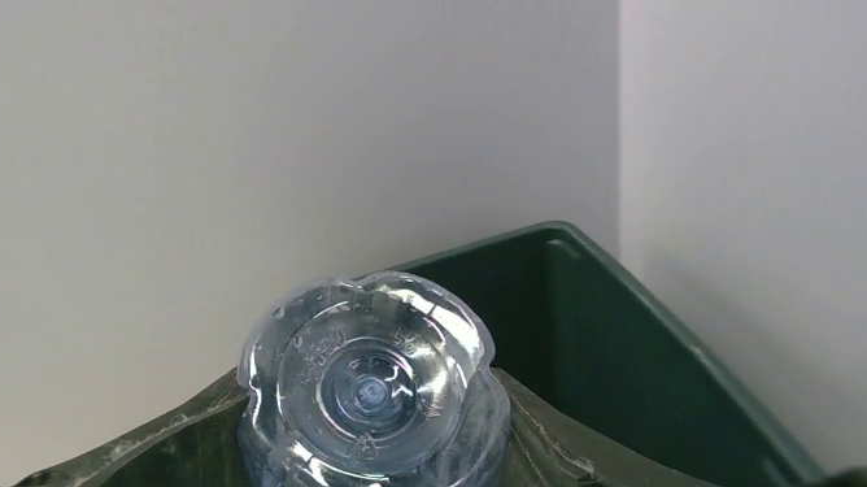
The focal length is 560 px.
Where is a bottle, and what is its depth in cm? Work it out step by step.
Position in the image: (374, 425)
Edges: (247, 464), (505, 394)
Apparent span = sqrt((505 - 247)^2 + (464 - 394)^2) = 267 px
Real span ≈ 5.4 cm
Distance from the camera = focal length * real span / apparent span = 560 * 5.4 / 267 = 11.3 cm
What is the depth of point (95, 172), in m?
0.45
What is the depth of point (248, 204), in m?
0.48
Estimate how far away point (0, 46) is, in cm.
39.8
